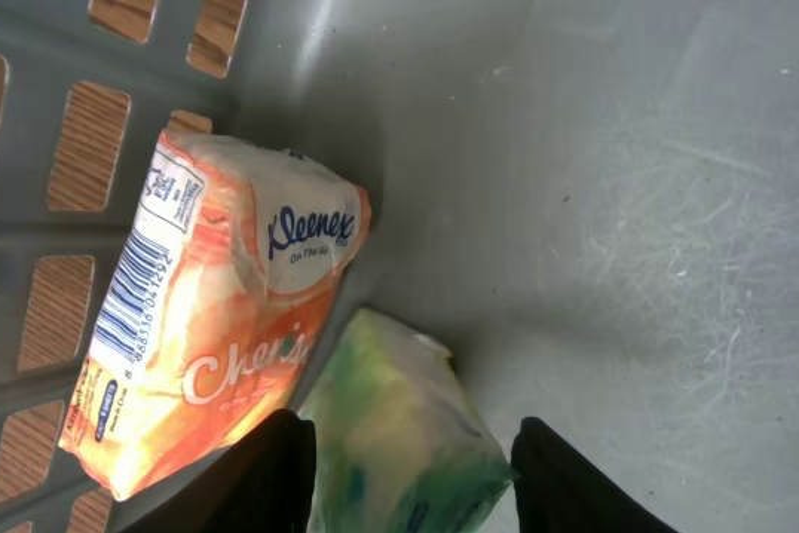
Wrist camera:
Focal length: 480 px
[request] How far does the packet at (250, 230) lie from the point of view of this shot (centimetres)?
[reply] About 9.1 centimetres from the camera.
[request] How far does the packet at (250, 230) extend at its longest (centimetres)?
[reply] Looks like 7.6 centimetres.
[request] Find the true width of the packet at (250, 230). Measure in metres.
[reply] My estimate is 0.048 metres.
